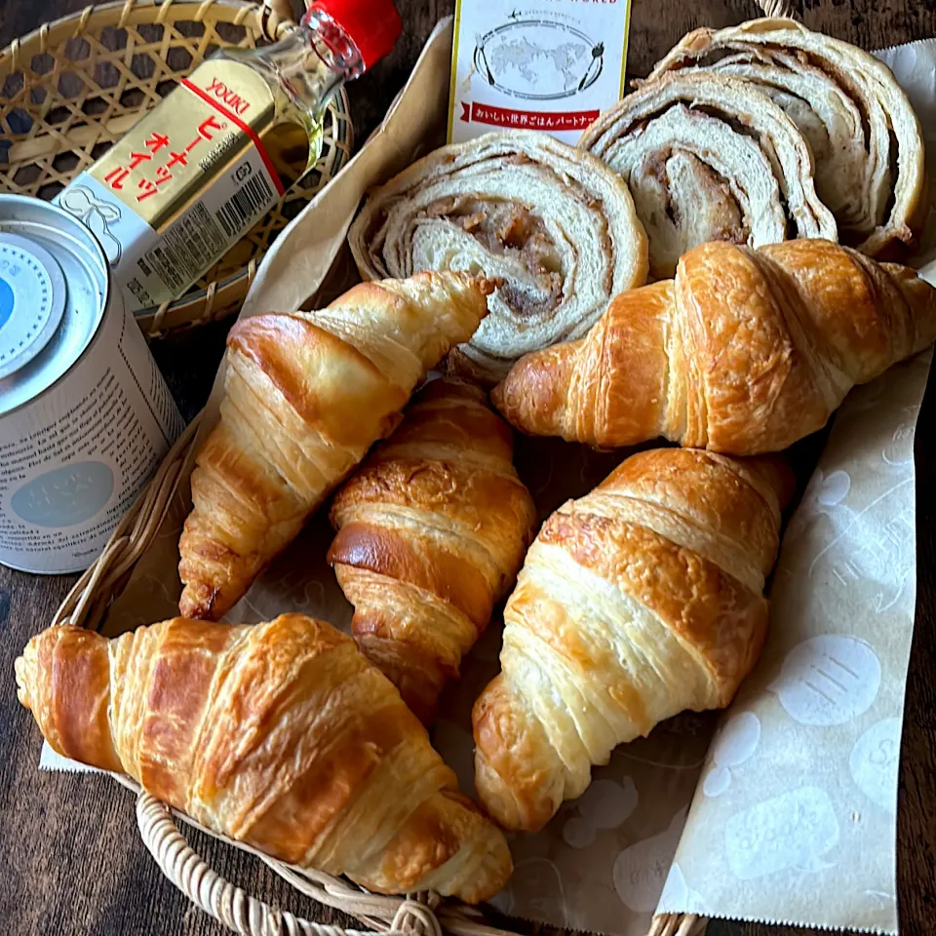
From end to end, how long is the youki label at (174, 187)? Tell me briefly.
=> around 3.1 in
From end to end, how long is the baked croissant at (269, 747)? Tell me briefly.
=> around 5.1 in
Ignore everything else; how wide is the cinnamon swirl pastry at (509, 239)? Tell me briefly.
=> The cinnamon swirl pastry at (509, 239): about 3.5 in.
